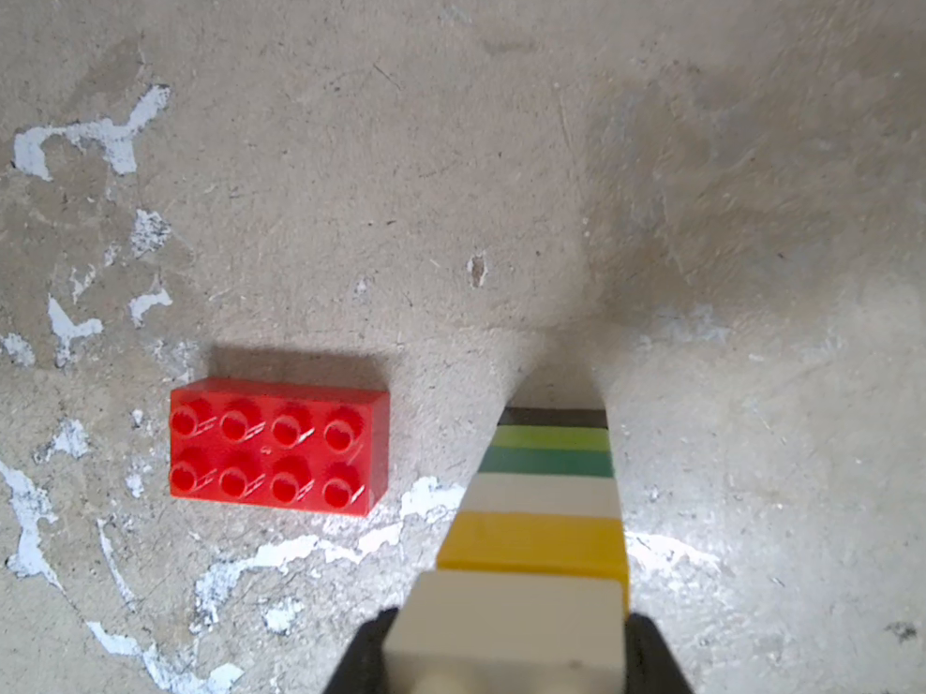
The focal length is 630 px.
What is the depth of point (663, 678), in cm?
8.0
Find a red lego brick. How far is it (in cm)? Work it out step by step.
Position in the image: (267, 443)
Endpoints: (170, 437), (388, 455)
Size in the image = sqrt((388 - 170)^2 + (455 - 437)^2) = 219 px
Actual size: about 6.8 cm
Depth = focal length * actual size / size in the image = 630 * 6.8 / 219 = 19.6 cm
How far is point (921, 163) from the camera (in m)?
0.179
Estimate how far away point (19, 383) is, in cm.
22.2
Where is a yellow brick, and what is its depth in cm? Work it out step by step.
Position in the image: (492, 540)
Endpoints: (451, 526), (627, 566)
Size in the image = sqrt((627 - 451)^2 + (566 - 526)^2) = 180 px
Actual size: about 3.4 cm
Depth = focal length * actual size / size in the image = 630 * 3.4 / 180 = 11.9 cm
